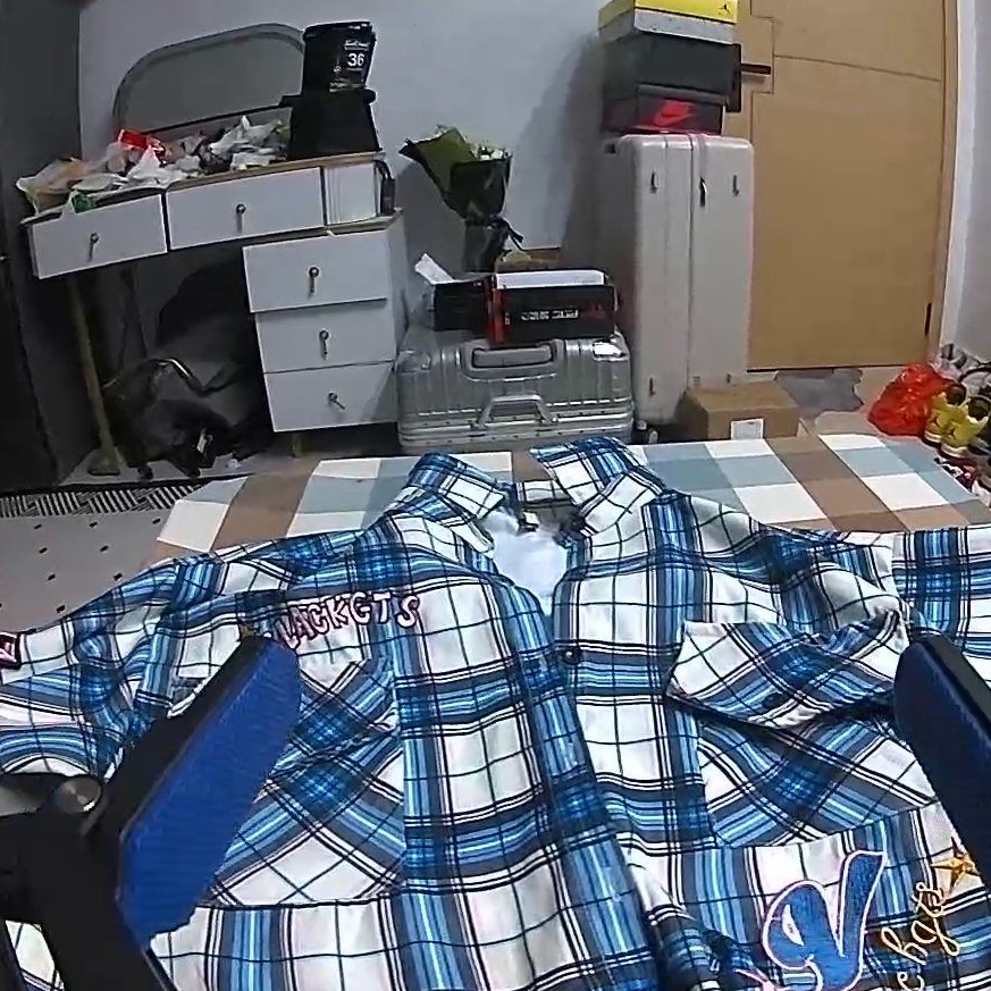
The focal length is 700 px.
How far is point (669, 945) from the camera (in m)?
0.206
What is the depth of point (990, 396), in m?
1.609
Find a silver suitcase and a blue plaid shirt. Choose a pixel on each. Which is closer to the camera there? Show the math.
Silver suitcase: at (460, 389), depth ≈ 126.1 cm
Blue plaid shirt: at (618, 861), depth ≈ 24.1 cm
Comparison: 24.1 < 126.1
Closer: blue plaid shirt
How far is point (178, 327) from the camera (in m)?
1.620
